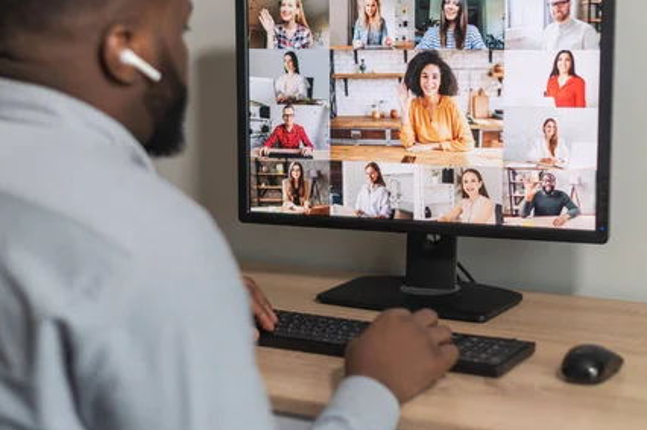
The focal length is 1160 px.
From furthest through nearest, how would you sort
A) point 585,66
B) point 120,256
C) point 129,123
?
point 585,66
point 129,123
point 120,256

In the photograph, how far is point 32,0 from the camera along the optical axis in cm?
103

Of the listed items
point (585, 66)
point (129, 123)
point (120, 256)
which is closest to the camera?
point (120, 256)

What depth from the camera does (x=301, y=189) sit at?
70.9 inches

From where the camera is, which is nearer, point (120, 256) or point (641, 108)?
point (120, 256)

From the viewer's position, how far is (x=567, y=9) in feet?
5.23

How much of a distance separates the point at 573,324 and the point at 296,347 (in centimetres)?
41

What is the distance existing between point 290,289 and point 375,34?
1.45 ft

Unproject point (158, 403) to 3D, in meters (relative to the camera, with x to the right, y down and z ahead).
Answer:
(-0.13, 0.15, 0.91)

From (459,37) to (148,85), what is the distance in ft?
2.22

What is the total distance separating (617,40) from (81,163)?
106 cm

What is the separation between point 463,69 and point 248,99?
1.16 ft

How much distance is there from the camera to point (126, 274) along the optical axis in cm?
89

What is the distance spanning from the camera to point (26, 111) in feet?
3.33

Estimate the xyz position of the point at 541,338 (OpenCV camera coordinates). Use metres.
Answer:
(0.29, 0.17, 1.56)

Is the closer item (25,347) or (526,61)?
(25,347)

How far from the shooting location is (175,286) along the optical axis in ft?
2.96

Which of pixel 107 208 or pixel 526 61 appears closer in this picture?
pixel 107 208

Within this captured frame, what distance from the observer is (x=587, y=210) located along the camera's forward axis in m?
1.63

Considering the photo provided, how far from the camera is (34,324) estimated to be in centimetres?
89

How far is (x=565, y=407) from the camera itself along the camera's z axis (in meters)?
1.28

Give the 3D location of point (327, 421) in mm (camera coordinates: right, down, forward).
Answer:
(4, 198, 1116)

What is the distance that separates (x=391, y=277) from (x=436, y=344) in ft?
1.81
